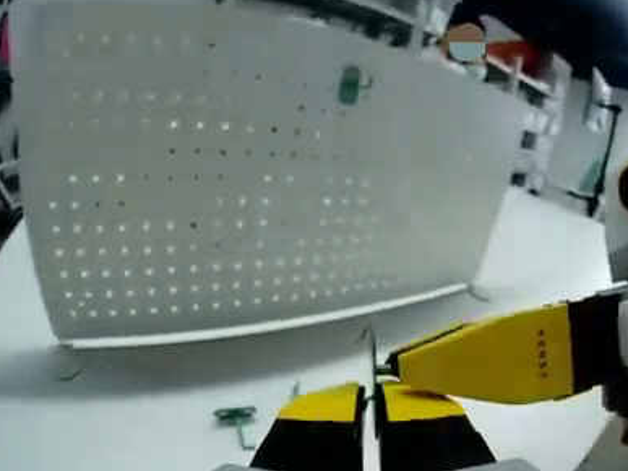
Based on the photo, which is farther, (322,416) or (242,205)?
(242,205)

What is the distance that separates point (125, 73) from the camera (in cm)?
25.4

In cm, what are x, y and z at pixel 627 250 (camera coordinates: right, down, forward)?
(14.6, 0.9, 11.3)

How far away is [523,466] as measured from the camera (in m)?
0.05

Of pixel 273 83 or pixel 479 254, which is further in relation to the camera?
pixel 479 254

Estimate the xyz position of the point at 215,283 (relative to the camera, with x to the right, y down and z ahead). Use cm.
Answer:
(-11.5, 5.5, 38.7)

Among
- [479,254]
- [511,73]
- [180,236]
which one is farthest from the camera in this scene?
[511,73]

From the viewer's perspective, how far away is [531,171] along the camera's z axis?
3.67 metres

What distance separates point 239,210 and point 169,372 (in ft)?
0.66

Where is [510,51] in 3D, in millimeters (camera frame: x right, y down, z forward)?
(2199, -2137, 3089)

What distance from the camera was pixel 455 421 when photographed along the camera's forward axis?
2.95 inches

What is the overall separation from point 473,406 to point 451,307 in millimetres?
228

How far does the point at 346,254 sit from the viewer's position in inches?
17.77

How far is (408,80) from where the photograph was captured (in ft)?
1.23

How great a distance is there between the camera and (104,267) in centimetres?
31.9

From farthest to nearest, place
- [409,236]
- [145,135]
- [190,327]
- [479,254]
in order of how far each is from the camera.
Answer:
[479,254] > [409,236] > [190,327] > [145,135]

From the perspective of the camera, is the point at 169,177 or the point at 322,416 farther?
the point at 169,177

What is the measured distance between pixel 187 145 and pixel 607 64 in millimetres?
5648

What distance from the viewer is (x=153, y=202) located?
1.043 ft

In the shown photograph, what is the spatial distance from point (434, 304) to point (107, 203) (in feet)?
1.66

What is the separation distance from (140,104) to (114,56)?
5.5 centimetres

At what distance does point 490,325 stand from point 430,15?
318.5 centimetres

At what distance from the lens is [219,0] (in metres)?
2.13
